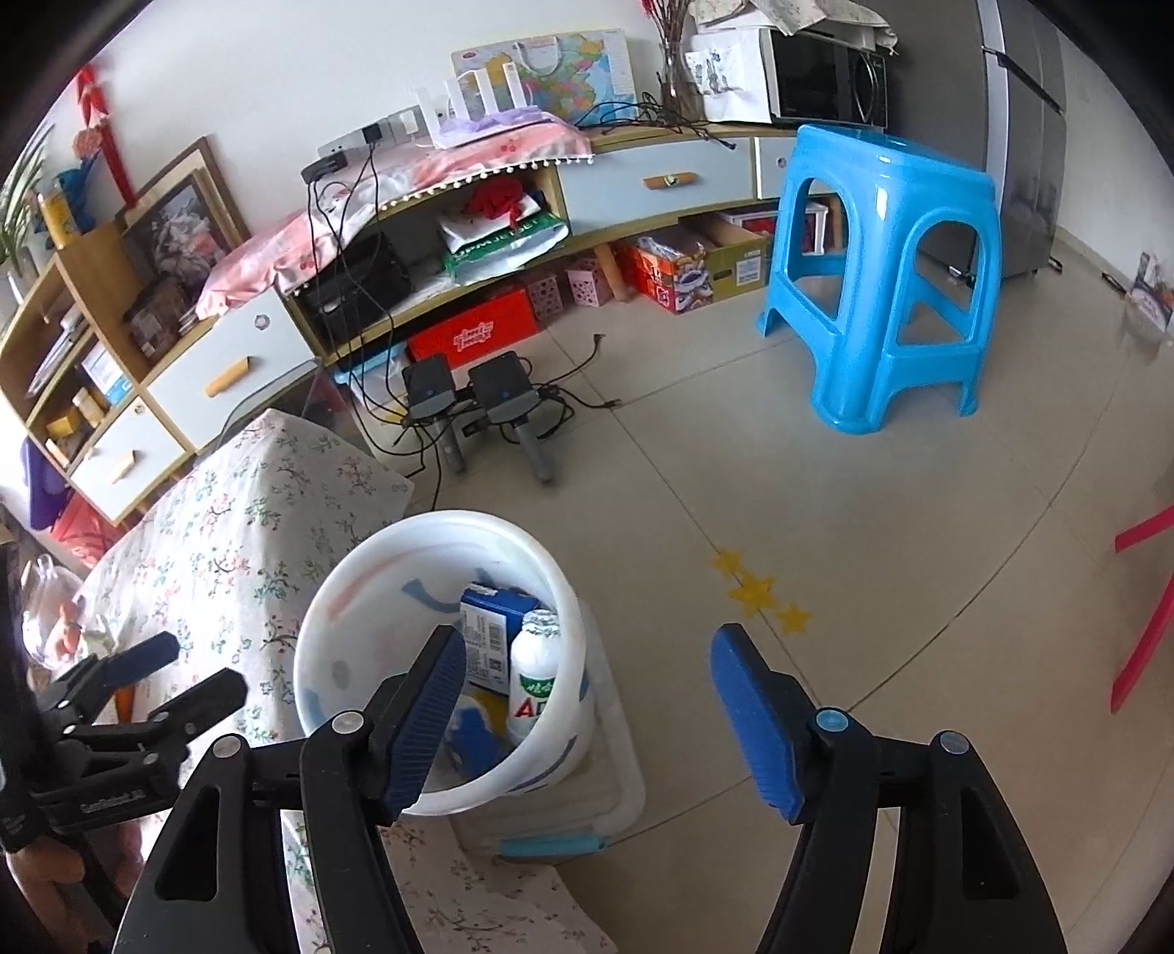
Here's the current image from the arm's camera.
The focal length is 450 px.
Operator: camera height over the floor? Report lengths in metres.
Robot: approx. 0.521 metres
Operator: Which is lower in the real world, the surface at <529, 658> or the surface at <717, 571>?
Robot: the surface at <717, 571>
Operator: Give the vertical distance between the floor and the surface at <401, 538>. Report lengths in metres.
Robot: approx. 0.304 metres
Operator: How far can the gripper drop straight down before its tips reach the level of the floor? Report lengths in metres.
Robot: approx. 0.396 metres
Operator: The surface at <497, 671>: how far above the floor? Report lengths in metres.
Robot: approx. 0.197 metres
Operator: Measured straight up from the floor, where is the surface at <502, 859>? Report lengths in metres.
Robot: approx. 0.113 metres
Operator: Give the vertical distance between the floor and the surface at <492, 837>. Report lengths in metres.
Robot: approx. 0.127 metres
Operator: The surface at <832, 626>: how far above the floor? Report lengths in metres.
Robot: approx. 0.000 metres
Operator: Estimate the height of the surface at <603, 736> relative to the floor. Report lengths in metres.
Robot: approx. 0.127 metres
